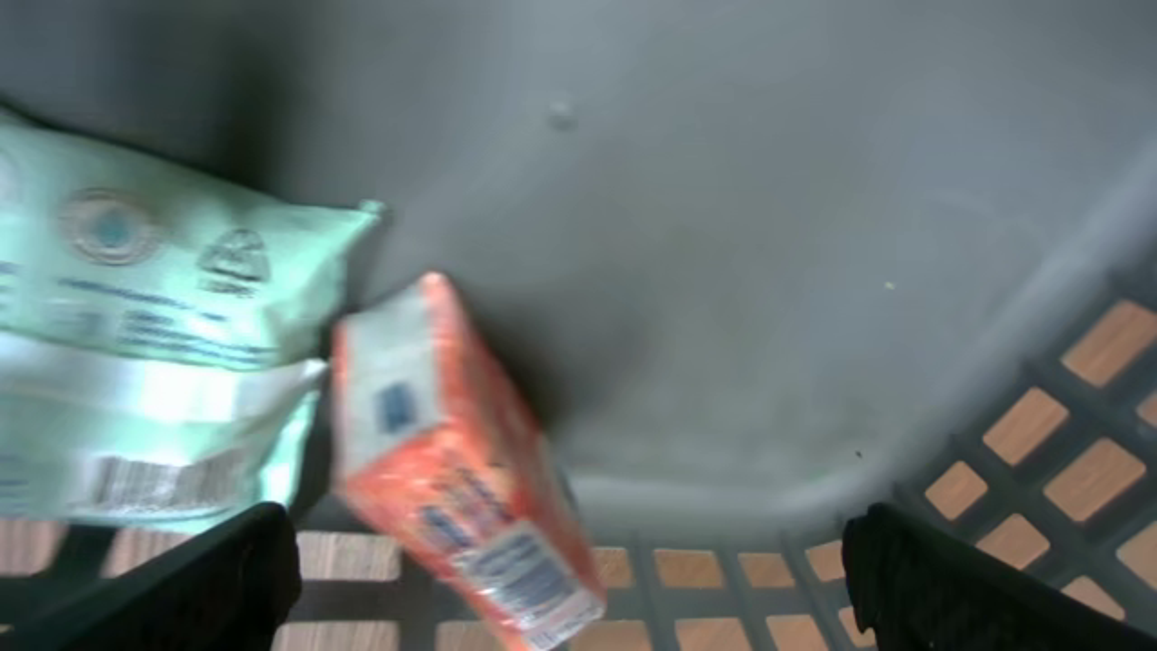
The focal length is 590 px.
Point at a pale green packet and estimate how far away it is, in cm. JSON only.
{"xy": [167, 268], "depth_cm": 9.4}
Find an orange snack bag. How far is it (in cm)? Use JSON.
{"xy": [443, 458], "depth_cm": 9.7}
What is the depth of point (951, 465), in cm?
20.9
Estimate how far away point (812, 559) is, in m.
0.22
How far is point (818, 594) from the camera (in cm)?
20.7
